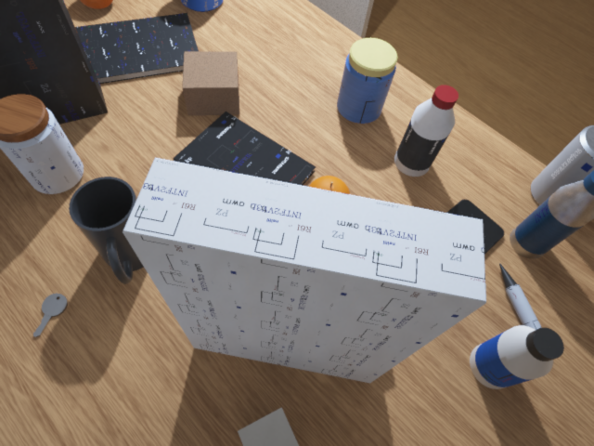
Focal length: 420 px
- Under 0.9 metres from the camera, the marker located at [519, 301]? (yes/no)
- Yes.
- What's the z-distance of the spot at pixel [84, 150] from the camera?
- Roughly 0.618 metres.
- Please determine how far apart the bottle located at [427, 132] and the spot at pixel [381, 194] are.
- Roughly 0.110 metres.
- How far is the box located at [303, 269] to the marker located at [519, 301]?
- Roughly 0.409 metres.
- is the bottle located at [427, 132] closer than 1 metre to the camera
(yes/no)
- Yes.
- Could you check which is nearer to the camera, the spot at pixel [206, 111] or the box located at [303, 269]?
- The box located at [303, 269].
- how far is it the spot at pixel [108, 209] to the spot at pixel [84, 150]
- Roughly 0.159 metres.
